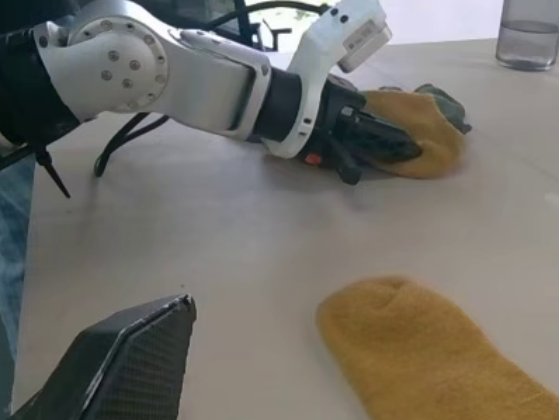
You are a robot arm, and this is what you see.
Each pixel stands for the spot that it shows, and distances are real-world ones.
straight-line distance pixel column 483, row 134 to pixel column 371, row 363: 32.7 centimeters
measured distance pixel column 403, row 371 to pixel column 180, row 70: 22.6 centimeters
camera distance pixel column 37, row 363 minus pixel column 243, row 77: -10.6 centimeters
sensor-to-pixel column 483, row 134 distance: 50.1 centimeters
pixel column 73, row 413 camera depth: 6.3 centimeters
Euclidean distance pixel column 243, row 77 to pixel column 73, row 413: 32.4 centimeters
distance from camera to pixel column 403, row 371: 23.6 centimeters
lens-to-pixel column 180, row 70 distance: 35.4 centimeters
